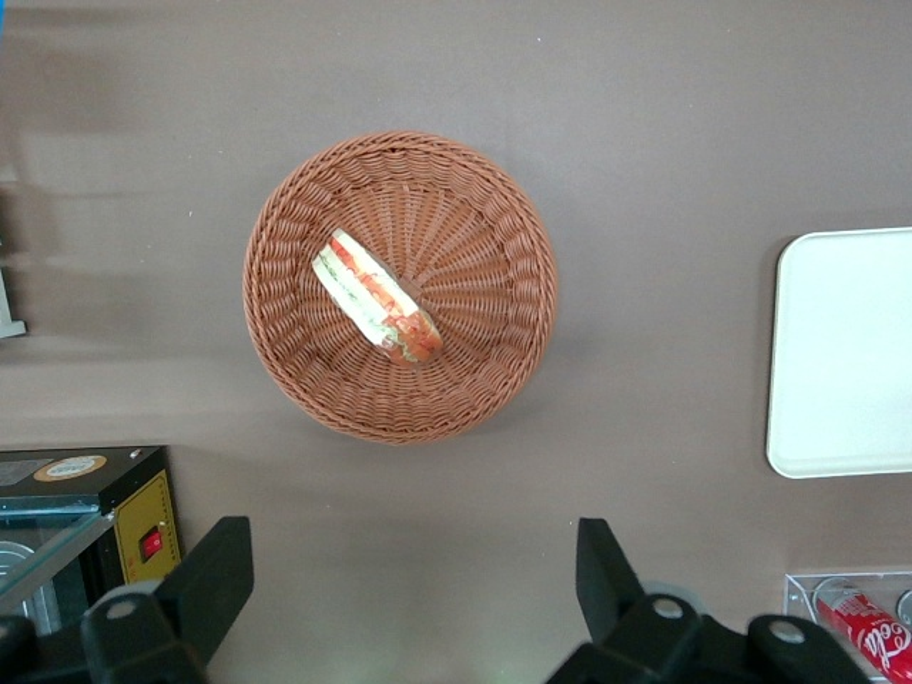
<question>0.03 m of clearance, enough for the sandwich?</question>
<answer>nope</answer>
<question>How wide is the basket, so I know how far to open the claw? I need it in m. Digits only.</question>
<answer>0.292</answer>
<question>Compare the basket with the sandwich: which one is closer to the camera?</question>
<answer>sandwich</answer>
